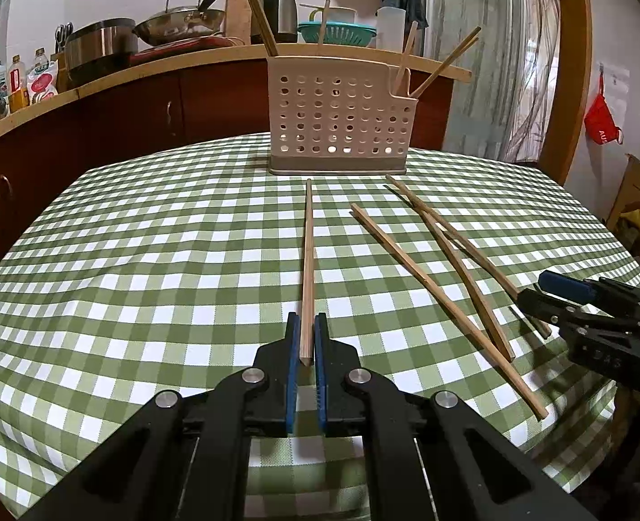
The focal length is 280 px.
closer to camera (the spot at pixel (90,151) vs the spot at pixel (264,16)): the spot at pixel (264,16)
deeper of the spot at pixel (176,182) and the spot at pixel (244,253): the spot at pixel (176,182)
camera range to the spot at pixel (415,44): 0.963 m
the spot at pixel (277,22) distance from lens: 0.574 m
range the spot at pixel (206,307) to the spot at pixel (277,22): 0.820 m
point-to-point distance the spot at pixel (176,182)–the spot at pixel (90,151): 0.640 m
